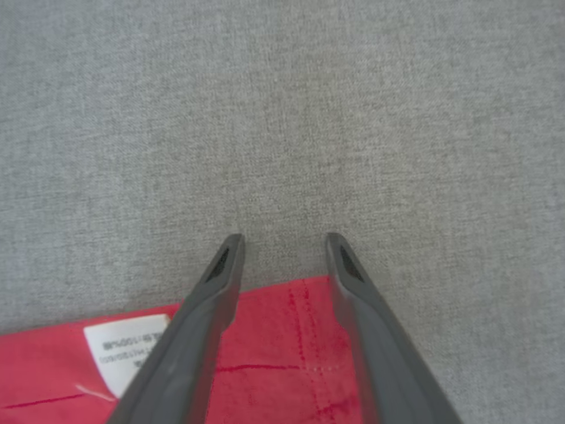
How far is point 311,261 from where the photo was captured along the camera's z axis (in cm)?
10.0

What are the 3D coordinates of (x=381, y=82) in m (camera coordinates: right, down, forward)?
(0.034, -0.045, 0.099)

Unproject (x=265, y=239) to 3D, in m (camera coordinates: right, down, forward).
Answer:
(-0.006, 0.010, 0.101)

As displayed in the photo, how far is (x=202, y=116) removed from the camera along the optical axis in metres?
0.10

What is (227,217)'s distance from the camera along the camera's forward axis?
0.335ft

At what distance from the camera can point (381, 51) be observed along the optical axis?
0.10 meters

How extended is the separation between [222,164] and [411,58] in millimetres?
76

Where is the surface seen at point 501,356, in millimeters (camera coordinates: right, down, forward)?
(75, 50, 95)

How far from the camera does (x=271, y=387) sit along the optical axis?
100 mm

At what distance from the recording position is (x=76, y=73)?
0.362 feet

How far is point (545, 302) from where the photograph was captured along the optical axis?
0.309ft

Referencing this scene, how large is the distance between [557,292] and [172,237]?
135 millimetres

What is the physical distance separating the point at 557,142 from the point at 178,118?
13.3 centimetres

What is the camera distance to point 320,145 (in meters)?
0.10

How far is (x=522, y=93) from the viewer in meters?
0.10

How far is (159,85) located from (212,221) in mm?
53

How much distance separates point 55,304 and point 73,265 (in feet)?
0.05
